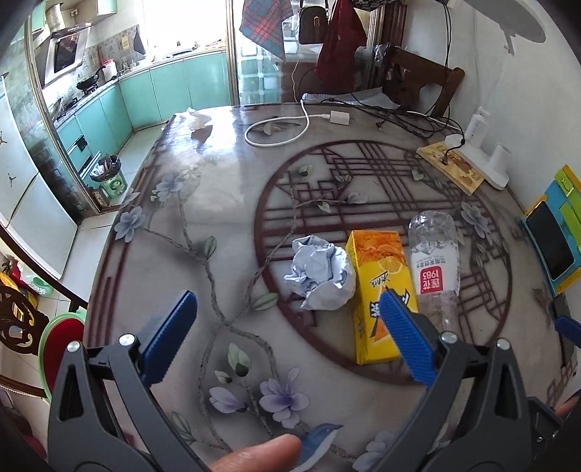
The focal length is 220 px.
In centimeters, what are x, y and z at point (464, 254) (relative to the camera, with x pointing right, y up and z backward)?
(25.6, -3.9, -25.2)

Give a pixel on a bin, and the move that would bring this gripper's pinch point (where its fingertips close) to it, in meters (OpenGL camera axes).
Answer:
(109, 178), offset (-1.349, 0.408, -1.111)

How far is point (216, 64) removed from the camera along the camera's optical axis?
1775 millimetres

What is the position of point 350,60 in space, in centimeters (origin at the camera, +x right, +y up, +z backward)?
(26.9, 74.2, -75.9)

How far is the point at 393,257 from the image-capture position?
208 mm

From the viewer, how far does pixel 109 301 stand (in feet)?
0.656

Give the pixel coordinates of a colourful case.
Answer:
[548, 247]

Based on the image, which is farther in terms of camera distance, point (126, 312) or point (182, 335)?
point (126, 312)

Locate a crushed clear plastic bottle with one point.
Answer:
[434,265]

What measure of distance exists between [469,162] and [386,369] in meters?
0.504

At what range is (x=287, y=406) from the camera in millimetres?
152

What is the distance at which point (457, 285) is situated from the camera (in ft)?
0.549

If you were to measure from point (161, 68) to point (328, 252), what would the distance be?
2.638 m

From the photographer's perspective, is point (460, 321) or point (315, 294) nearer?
point (315, 294)

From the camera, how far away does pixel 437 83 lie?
0.538m

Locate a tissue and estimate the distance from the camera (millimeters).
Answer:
[196, 118], 424 millimeters

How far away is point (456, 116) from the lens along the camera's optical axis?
1.718 feet

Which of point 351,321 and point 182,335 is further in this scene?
point 351,321

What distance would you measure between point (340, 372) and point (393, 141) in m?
0.451

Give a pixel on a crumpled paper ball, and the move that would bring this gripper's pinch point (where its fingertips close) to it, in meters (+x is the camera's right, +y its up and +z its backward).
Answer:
[321,277], offset (0.028, -0.008, -0.057)

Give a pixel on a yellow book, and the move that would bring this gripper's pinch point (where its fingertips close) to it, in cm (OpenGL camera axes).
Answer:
(452,167), offset (35.4, 16.7, -24.7)

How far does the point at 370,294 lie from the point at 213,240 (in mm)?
188

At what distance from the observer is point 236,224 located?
10.94 inches
